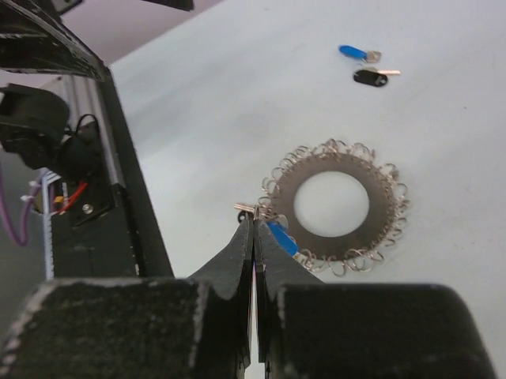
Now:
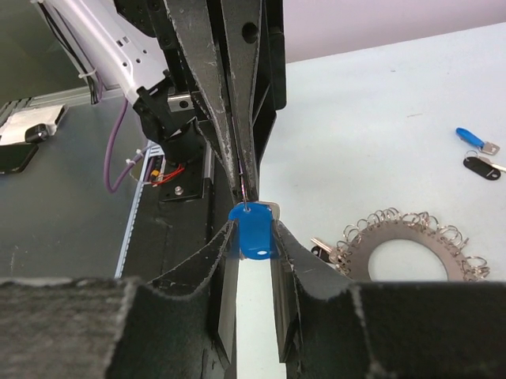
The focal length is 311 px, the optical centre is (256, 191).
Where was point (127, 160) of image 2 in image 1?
[23, 197]
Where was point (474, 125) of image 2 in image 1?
[355, 39]
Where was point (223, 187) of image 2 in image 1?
[137, 186]
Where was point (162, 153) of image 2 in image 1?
[59, 176]
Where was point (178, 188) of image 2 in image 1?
[86, 206]
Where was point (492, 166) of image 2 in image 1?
[378, 73]
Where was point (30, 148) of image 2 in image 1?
out of view
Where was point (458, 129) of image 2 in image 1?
[340, 48]
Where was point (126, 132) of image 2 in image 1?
[12, 167]
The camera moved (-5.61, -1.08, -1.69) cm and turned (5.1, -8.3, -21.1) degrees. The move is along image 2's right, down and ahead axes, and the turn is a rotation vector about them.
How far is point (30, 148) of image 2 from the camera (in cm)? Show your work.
In image 1: out of view, so can't triangulate
Estimated depth ≈ 66.2 cm
